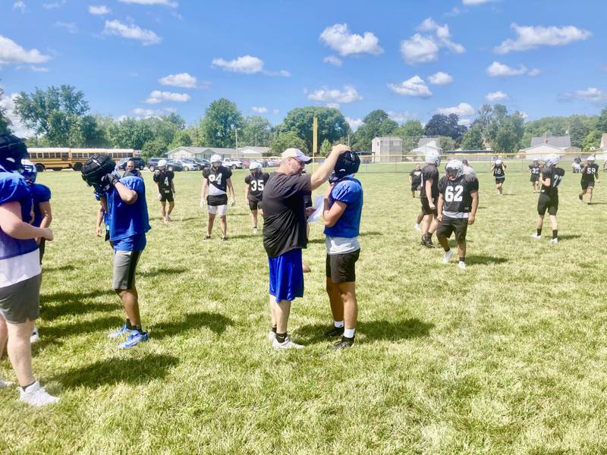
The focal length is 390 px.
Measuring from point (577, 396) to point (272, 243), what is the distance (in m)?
3.14

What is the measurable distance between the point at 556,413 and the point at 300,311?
10.5ft

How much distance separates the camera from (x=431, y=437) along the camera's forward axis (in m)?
3.03

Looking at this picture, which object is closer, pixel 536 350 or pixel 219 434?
pixel 219 434

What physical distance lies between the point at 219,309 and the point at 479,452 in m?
3.80

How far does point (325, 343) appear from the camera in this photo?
4.55 m

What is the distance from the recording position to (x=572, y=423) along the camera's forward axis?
312 cm

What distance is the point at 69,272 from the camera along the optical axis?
24.4ft

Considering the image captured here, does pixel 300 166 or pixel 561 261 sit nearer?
pixel 300 166

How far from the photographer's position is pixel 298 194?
3.84m

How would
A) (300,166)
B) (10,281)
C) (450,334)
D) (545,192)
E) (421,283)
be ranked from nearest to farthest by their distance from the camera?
(10,281), (300,166), (450,334), (421,283), (545,192)

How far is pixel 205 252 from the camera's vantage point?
8.98 m

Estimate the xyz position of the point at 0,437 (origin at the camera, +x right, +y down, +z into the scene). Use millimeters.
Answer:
(-2325, 1609, 2973)

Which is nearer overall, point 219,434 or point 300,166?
point 219,434

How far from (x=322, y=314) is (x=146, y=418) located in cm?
277

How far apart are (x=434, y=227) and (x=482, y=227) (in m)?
3.16

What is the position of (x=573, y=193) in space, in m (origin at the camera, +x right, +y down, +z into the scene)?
(13.56, -1.69, 19.42)

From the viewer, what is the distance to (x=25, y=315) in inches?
124

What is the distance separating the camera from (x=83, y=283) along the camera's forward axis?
6.77 m

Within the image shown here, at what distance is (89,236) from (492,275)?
10.3 meters

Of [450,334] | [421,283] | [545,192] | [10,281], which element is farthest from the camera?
[545,192]

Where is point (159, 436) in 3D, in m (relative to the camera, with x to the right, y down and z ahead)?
(-1.12, 1.63, 3.03)

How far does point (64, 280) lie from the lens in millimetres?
6965
